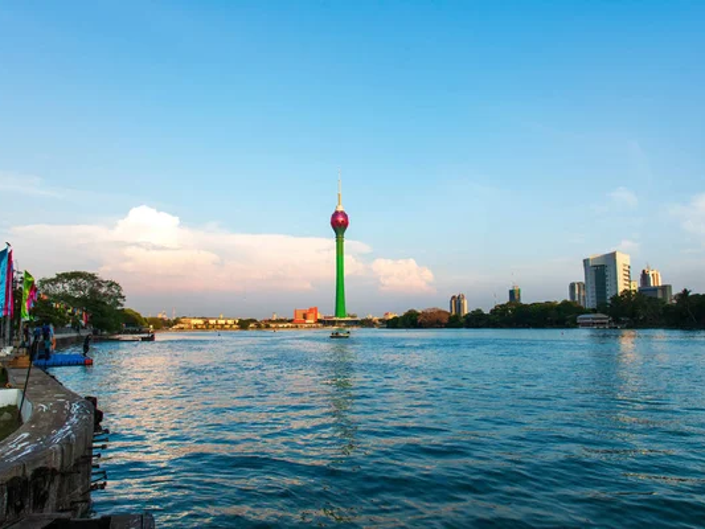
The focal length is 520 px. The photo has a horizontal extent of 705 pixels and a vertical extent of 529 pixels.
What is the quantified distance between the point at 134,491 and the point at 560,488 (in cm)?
836

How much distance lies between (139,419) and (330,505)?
11.3 meters

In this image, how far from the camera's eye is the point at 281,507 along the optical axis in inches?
368

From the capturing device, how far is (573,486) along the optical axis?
33.4 feet

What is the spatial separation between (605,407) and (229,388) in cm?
1787

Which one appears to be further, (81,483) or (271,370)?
(271,370)

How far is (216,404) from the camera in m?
21.7

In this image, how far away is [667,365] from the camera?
36093mm

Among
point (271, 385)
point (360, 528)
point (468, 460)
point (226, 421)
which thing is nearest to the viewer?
point (360, 528)

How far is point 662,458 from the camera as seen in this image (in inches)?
481

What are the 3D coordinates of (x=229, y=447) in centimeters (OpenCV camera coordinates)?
(-326, 487, 1383)

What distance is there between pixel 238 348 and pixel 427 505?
71374 millimetres

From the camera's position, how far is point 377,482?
35.0ft

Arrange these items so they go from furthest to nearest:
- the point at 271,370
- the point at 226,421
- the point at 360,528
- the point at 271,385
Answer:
the point at 271,370, the point at 271,385, the point at 226,421, the point at 360,528

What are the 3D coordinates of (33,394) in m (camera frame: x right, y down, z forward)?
(-8.27, 3.39, 13.69)

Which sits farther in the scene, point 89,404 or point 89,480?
point 89,404

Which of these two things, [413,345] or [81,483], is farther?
[413,345]

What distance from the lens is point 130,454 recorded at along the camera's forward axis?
13248 millimetres

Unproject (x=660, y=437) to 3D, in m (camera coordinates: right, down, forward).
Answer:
(8.75, 4.91, 14.43)

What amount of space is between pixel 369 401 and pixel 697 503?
14.0 meters

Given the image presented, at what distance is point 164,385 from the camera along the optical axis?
94.6 feet

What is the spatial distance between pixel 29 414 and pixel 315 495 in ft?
21.0

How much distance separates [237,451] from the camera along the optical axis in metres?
13.4
